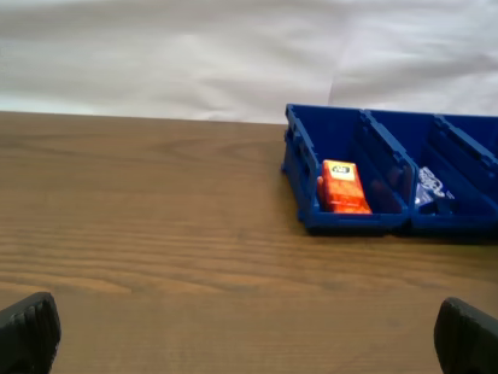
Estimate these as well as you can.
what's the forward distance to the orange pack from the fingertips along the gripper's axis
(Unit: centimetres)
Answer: 28.4
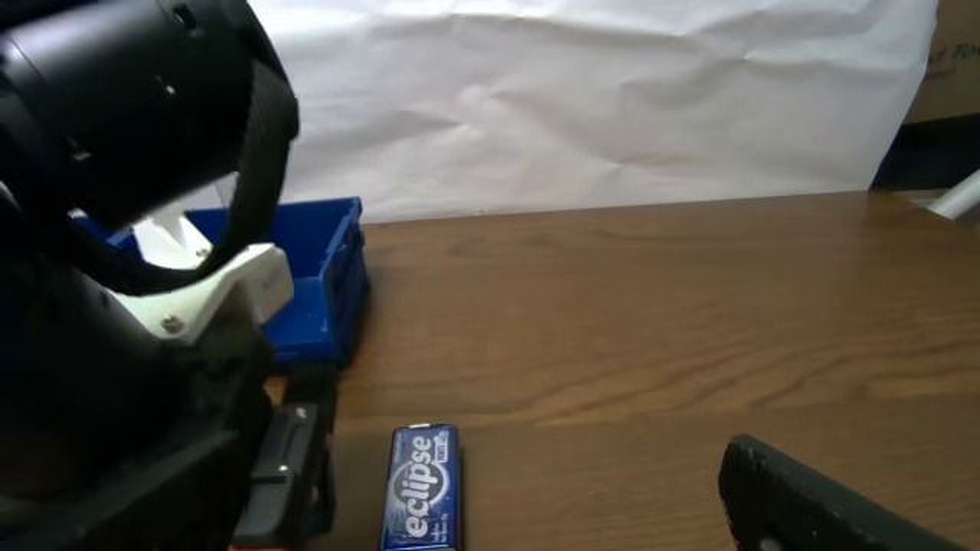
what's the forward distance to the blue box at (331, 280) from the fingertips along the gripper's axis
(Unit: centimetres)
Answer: 24.5
